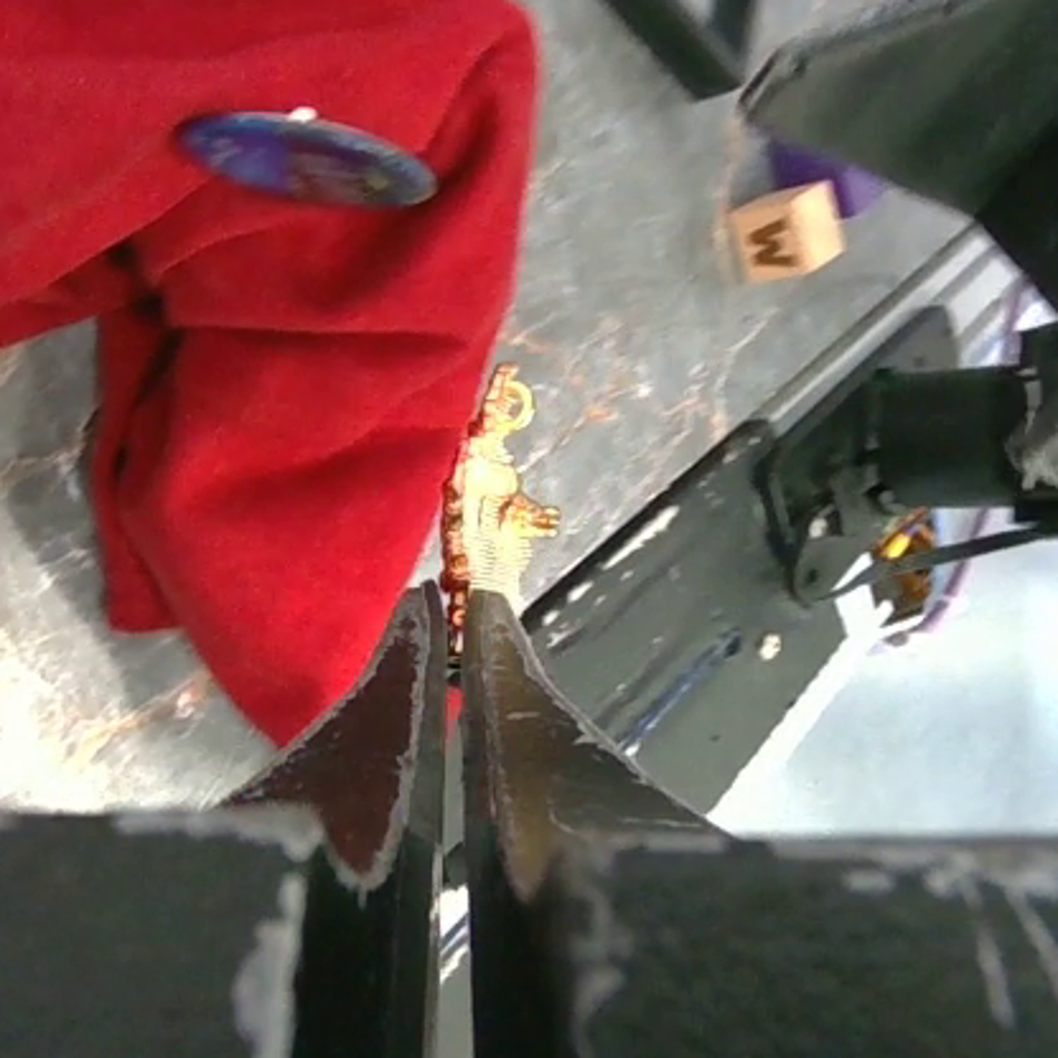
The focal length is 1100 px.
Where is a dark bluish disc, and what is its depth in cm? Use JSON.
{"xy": [309, 158], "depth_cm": 17.8}
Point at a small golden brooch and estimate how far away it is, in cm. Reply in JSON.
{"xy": [492, 507], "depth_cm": 14.7}
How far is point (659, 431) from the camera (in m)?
0.41
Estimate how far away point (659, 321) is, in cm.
40.7
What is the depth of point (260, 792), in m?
0.08
